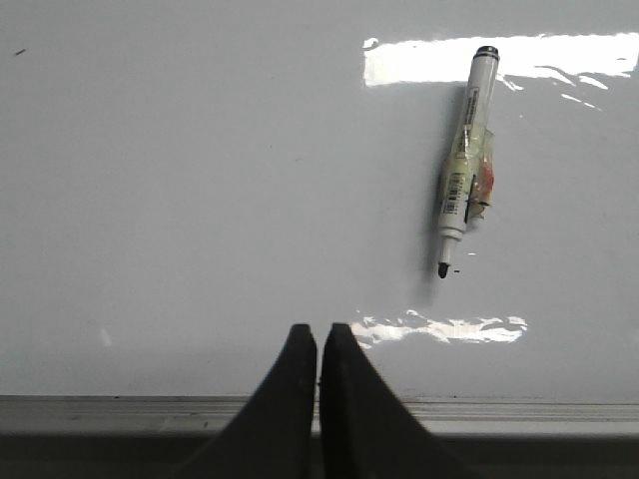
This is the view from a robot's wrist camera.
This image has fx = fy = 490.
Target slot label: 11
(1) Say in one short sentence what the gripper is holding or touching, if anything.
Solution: The gripper doesn't appear to be holding anything.
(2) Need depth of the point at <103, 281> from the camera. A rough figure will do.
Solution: 27 centimetres.
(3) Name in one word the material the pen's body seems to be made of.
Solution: Plastic
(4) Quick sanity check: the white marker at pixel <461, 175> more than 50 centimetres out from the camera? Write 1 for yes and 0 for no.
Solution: 0
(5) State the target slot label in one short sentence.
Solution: The target slot label is 11.
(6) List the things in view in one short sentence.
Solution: A white marker with a black tip, a small crinkled translucent and reddish item beside it, a pale glossy surface with a metallic-looking edge, and dark gripper fingers are in view.
